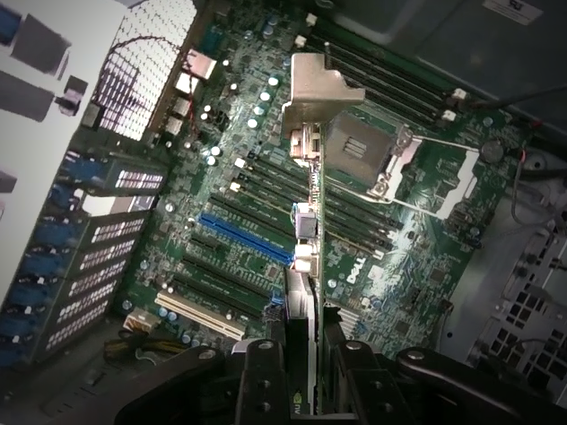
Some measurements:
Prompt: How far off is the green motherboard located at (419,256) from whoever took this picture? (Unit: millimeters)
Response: ~326 millimetres

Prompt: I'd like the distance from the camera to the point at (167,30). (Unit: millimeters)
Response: ~246 millimetres

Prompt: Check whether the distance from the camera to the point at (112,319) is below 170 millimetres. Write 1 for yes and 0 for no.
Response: 0

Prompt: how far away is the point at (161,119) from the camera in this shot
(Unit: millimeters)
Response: ~295 millimetres

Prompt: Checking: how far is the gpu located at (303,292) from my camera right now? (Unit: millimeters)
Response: ~142 millimetres

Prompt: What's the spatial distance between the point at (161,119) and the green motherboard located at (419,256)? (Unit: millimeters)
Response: ~259 millimetres

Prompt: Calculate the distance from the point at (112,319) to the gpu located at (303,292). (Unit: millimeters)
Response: ~255 millimetres

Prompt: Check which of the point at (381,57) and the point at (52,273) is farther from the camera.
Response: the point at (381,57)

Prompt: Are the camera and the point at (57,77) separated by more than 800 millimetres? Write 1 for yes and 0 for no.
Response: 0

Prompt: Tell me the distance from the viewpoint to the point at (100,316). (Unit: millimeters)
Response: ~311 millimetres

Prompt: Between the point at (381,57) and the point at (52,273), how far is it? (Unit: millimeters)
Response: ~307 millimetres

